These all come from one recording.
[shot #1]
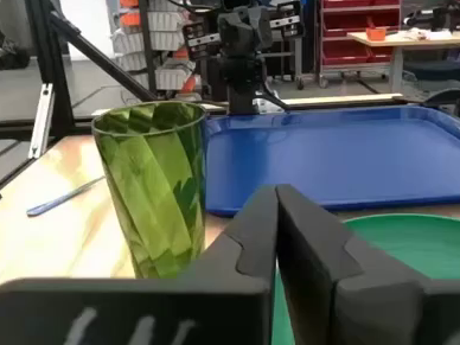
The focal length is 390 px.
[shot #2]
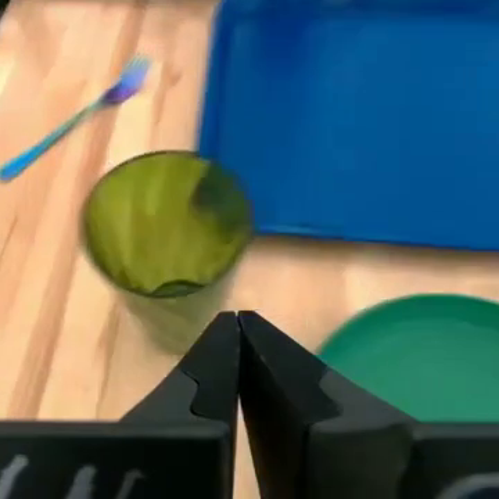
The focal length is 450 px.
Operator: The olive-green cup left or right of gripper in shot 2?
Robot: left
